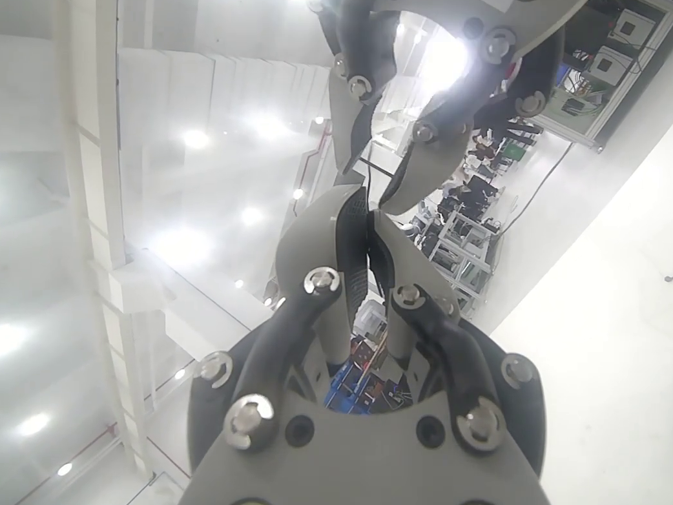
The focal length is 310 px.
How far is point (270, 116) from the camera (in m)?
4.484
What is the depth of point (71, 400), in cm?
439.0
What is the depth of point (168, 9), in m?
2.797
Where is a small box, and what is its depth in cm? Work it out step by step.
Pixel: (609, 64)
Edges: (594, 58), (625, 73)
Apparent span = sqrt((625 - 594)**2 + (73 - 58)**2) = 34 px
Actual span ~ 27.1 cm
Distance = focal length * actual span / apparent span = 310 * 27.1 / 34 = 247.1 cm
